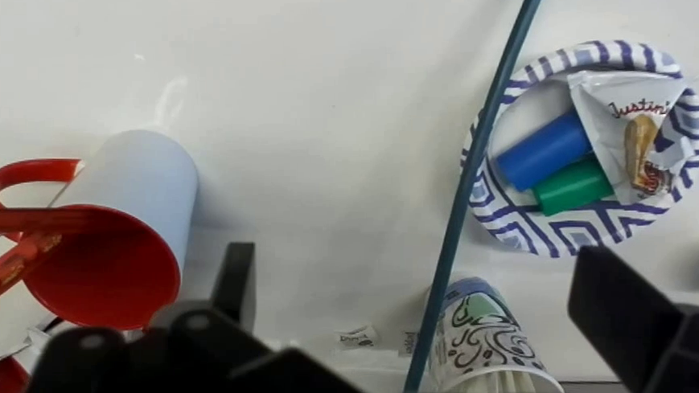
Please tell me the depth of the spot at pixel <343, 317> as seen from the camera. Measure in cm. 49.1
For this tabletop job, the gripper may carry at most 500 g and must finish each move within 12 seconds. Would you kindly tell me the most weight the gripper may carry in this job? The gripper may carry at most 500 g.
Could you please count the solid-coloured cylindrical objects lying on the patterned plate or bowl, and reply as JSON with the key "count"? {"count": 2}
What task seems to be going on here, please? Sorting or tidying tabletop items
Could you work out the distance between the patterned bowl at <555, 235> and the spot at pixel <244, 262> (cm)? 33.0
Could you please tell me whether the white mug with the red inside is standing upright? No, it's on its side.
the spot at pixel <244, 262> further from lens than the spot at pixel <278, 260> nope
